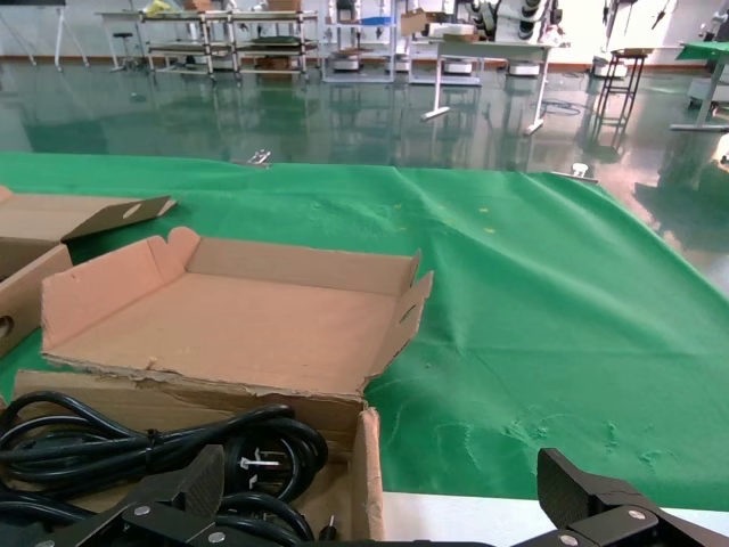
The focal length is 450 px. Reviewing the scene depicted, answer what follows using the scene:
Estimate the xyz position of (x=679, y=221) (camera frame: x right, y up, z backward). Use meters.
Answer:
(1.478, 0.255, -2.087)

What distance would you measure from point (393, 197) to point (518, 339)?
0.302 meters

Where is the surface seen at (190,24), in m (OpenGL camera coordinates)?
(-1.909, 2.725, -4.793)

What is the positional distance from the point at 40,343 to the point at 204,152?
2.864 metres

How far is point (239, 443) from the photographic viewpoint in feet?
0.789

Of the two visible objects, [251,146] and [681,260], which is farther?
[251,146]

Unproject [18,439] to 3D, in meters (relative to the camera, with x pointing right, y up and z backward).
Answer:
(-0.210, -0.099, -0.266)

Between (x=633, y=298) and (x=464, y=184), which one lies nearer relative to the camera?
(x=633, y=298)

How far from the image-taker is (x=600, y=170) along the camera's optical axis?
2614 millimetres

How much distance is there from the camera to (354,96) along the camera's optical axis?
3953 mm

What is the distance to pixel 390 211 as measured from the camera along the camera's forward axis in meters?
0.567

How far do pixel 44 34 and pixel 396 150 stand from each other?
465.6 cm

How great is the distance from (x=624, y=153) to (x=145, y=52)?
493.8 centimetres

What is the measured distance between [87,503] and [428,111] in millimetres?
3689

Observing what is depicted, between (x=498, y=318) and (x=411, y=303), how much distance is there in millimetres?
102

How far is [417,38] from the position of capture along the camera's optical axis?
295.5 centimetres

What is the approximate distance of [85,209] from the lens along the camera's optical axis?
1.891 ft

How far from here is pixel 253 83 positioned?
4.375 metres

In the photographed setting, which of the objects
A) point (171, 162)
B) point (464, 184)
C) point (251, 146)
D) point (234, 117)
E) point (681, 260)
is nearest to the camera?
point (681, 260)

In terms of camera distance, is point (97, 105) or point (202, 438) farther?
point (97, 105)

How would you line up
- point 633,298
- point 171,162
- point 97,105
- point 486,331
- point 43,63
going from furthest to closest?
point 43,63 > point 97,105 > point 171,162 > point 633,298 > point 486,331

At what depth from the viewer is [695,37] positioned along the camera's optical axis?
158.05 inches

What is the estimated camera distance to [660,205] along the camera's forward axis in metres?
2.231
